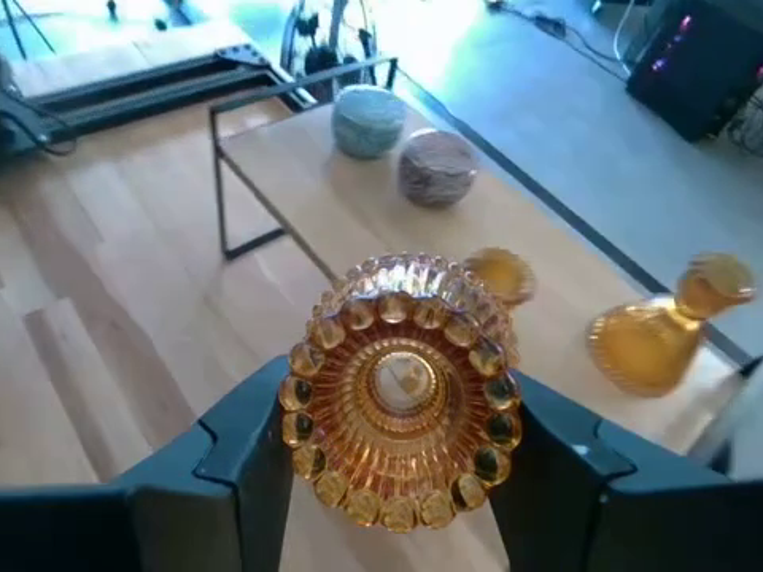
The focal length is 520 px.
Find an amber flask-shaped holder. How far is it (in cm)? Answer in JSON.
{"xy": [646, 336], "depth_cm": 34.0}
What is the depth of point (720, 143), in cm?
244.2
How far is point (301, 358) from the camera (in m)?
0.083
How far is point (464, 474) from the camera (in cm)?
8.2
